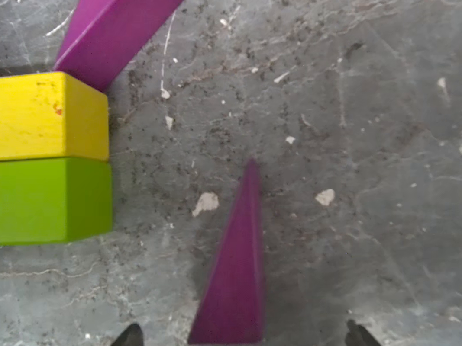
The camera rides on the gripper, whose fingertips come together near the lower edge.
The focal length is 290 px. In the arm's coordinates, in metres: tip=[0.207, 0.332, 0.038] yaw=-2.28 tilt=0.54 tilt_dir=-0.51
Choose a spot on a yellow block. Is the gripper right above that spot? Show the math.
Yellow block: at (35, 116)
Where the gripper would land: (252, 334)
Gap right in the picture ≈ -0.080 m
Gap up in the picture ≈ 0.069 m
Picture right, in the arm's axes = (cos(yaw), sin(yaw)) = (cos(-2.28), sin(-2.28)) = (-0.651, -0.759)
Picture up, in the arm's axes = (-sin(yaw), cos(yaw)) = (0.759, -0.651)
Move = gap right * picture right + gap up * picture up = -0.080 * (-0.651, -0.759) + 0.069 * (0.759, -0.651) = (0.104, 0.016) m
New position = tip + move = (0.207, 0.332) + (0.104, 0.016) = (0.311, 0.348) m
Length of the move = sqrt(0.104^2 + 0.016^2) = 0.105 m
Lined up (within 0.02 m)? 0.105 >= 0.02, so no
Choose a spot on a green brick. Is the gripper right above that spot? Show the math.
Green brick: at (44, 200)
Where the gripper would land: (252, 334)
Gap right in the picture ≈ -0.075 m
Gap up in the picture ≈ 0.040 m
Picture right, in the arm's axes = (cos(yaw), sin(yaw)) = (cos(-2.28), sin(-2.28)) = (-0.651, -0.759)
Picture up, in the arm's axes = (-sin(yaw), cos(yaw)) = (0.759, -0.651)
Move = gap right * picture right + gap up * picture up = -0.075 * (-0.651, -0.759) + 0.040 * (0.759, -0.651) = (0.079, 0.031) m
New position = tip + move = (0.207, 0.332) + (0.079, 0.031) = (0.286, 0.363) m
Length of the move = sqrt(0.079^2 + 0.031^2) = 0.085 m
Lined up (within 0.02 m)? 0.085 >= 0.02, so no
